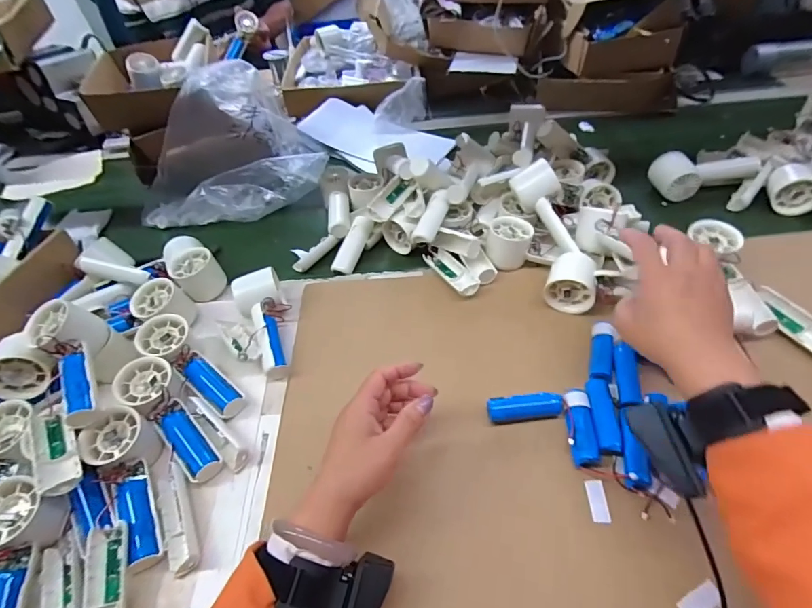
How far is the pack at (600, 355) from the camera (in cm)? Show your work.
Edge pixels: (605, 322), (599, 378)
Actual size ≈ 6.2 cm
Apparent size = sqrt((605 - 599)^2 + (378 - 322)^2) = 56 px
Focal length ≈ 430 px
Distance = focal length * actual size / apparent size = 430 * 6.2 / 56 = 47.6 cm
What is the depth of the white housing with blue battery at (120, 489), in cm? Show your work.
Edge pixels: (97, 420), (163, 554)
Actual size ≈ 14.1 cm
Apparent size = sqrt((163 - 97)^2 + (554 - 420)^2) = 149 px
Distance = focal length * actual size / apparent size = 430 * 14.1 / 149 = 40.7 cm
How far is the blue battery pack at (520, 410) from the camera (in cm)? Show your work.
Edge pixels: (487, 412), (564, 403)
Actual size ≈ 8.0 cm
Apparent size = sqrt((564 - 487)^2 + (412 - 403)^2) = 78 px
Distance = focal length * actual size / apparent size = 430 * 8.0 / 78 = 44.1 cm
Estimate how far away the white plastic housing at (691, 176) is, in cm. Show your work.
Edge pixels: (648, 168), (753, 177)
Actual size ≈ 16.4 cm
Apparent size = sqrt((753 - 648)^2 + (177 - 168)^2) = 105 px
Distance = focal length * actual size / apparent size = 430 * 16.4 / 105 = 67.2 cm
